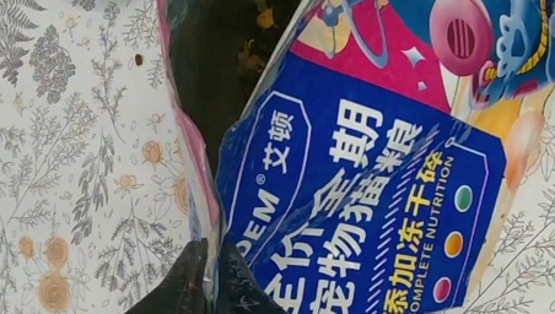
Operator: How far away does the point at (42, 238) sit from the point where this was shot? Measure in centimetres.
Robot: 49.3cm
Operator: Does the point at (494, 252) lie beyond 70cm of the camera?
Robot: nope
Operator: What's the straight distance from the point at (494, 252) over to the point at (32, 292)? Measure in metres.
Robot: 0.414m
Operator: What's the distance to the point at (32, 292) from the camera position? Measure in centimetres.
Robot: 49.4cm
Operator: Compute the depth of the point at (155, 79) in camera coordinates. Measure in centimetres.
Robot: 46.1cm
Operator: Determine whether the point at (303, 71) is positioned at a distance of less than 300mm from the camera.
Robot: yep
